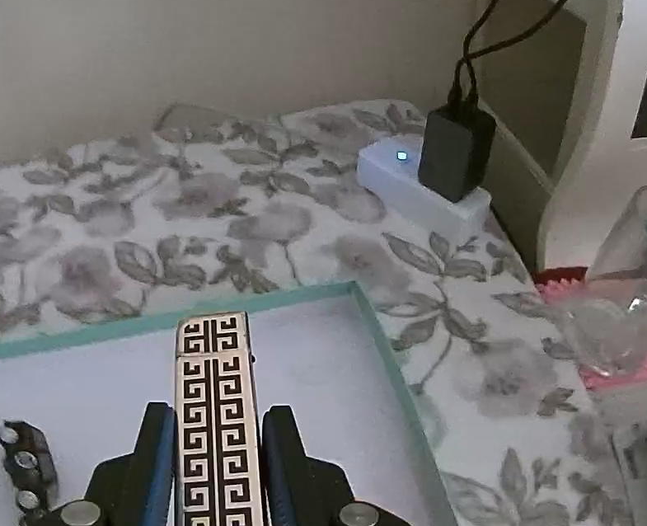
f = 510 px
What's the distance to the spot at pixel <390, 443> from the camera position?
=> The camera is 277 mm from the spot at pixel <390, 443>.
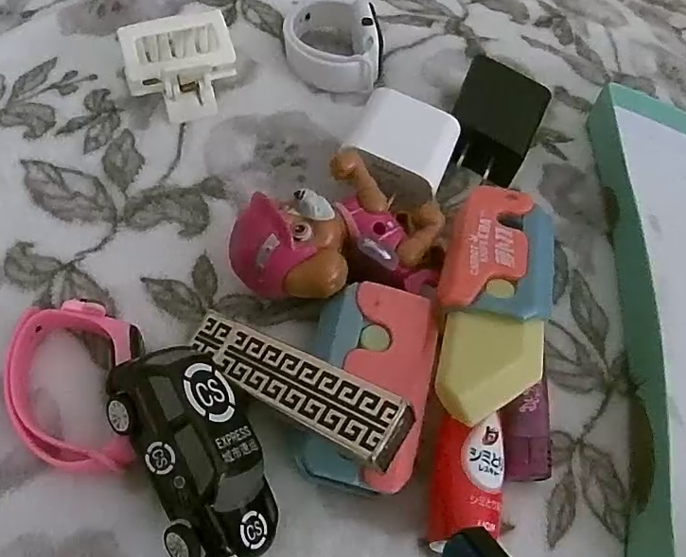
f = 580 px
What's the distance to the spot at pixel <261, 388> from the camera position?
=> The camera is 174 mm from the spot at pixel <261, 388>.
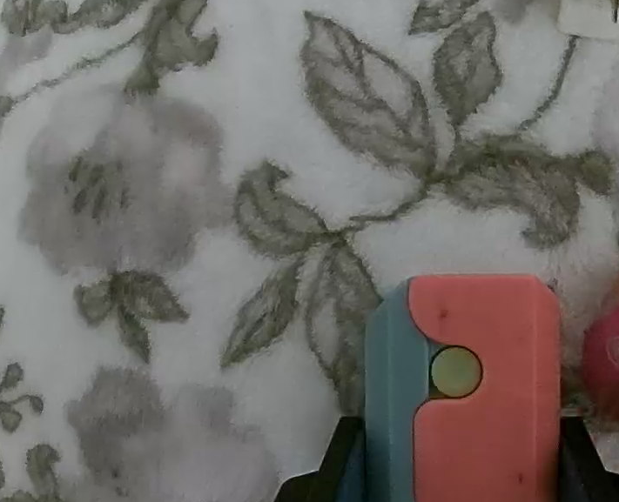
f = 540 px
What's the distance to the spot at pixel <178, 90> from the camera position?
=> The camera is 149 mm from the spot at pixel <178, 90>.
